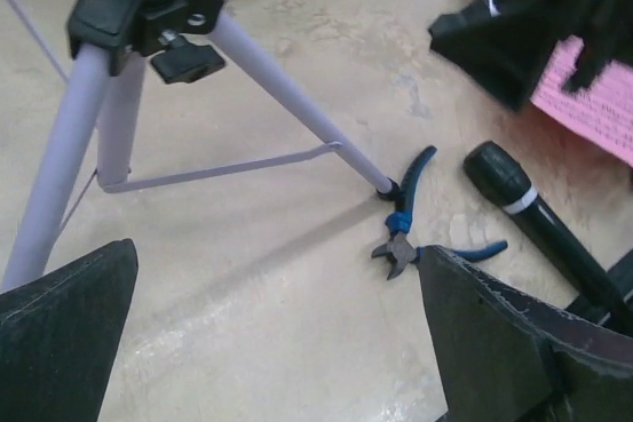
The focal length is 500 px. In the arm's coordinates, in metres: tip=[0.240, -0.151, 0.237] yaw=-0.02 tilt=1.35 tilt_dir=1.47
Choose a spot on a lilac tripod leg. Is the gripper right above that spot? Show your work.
Lilac tripod leg: at (87, 85)
Spot straight below the gripper: (168, 355)
Gap right in the image: about -0.065 m
Gap up in the image: about 0.057 m
Image right, in the arm's axes = (cos(yaw), sin(yaw)) = (cos(-0.02), sin(-0.02)) = (1.000, -0.020)
Image up, in the arm's axes = (-sin(yaw), cos(yaw)) = (0.020, 1.000)
Move = gap right * image right + gap up * image up = -0.065 * (1.000, -0.020) + 0.057 * (0.020, 1.000) = (-0.064, 0.058) m
New position = tip + move = (0.240, -0.151) + (-0.064, 0.058) = (0.176, -0.093) m
Length of the move = sqrt((-0.064)^2 + 0.058^2) = 0.086 m
Lined up (within 0.02 m)? 0.086 >= 0.02, so no
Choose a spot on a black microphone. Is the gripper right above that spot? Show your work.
Black microphone: at (496, 173)
Spot straight below the gripper: (168, 355)
Gap right in the image: about 0.284 m
Gap up in the image: about 0.179 m
Image right, in the arm's axes = (cos(yaw), sin(yaw)) = (cos(-0.02), sin(-0.02)) = (1.000, -0.020)
Image up, in the arm's axes = (-sin(yaw), cos(yaw)) = (0.020, 1.000)
Move = gap right * image right + gap up * image up = 0.284 * (1.000, -0.020) + 0.179 * (0.020, 1.000) = (0.288, 0.173) m
New position = tip + move = (0.240, -0.151) + (0.288, 0.173) = (0.528, 0.022) m
Length of the move = sqrt(0.288^2 + 0.173^2) = 0.336 m
Lined up (within 0.02 m)? 0.336 >= 0.02, so no
